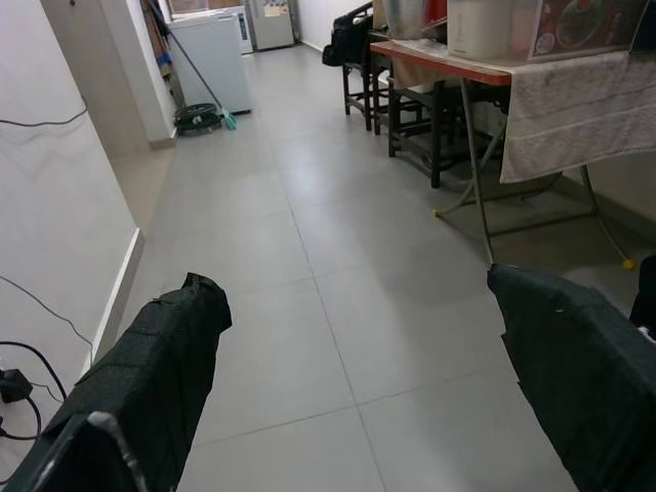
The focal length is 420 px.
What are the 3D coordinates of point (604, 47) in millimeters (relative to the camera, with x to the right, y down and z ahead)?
(562, -410, 864)

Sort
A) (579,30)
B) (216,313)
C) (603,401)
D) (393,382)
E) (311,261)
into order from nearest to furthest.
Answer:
(603,401) < (216,313) < (579,30) < (393,382) < (311,261)

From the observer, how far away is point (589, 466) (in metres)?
0.069

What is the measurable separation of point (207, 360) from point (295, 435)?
102.4 centimetres

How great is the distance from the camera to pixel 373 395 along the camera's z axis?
1.092 meters

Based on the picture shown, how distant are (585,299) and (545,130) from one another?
95.2 cm

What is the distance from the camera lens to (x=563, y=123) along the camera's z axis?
0.894m

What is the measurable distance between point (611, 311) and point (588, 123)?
3.324ft

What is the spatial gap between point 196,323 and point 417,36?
1.528m

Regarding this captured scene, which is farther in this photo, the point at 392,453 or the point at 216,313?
the point at 392,453

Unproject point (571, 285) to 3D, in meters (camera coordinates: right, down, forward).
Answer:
(0.046, 0.007, 0.080)

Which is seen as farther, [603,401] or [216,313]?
[216,313]

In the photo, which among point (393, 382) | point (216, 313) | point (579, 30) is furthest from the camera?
point (393, 382)

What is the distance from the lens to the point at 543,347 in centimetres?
8.0

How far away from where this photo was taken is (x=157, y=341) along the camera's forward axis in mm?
72

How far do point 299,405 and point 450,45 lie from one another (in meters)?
0.992

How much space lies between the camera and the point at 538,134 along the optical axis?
2.939 feet

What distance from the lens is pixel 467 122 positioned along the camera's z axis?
135.1 centimetres

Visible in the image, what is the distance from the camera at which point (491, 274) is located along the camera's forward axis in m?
0.111

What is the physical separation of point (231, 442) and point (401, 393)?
1.438ft

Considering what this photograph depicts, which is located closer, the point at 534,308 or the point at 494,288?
the point at 534,308

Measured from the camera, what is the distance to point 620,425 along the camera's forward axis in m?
0.064

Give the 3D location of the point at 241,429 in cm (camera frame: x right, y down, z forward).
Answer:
(-22.1, 45.4, 104.9)
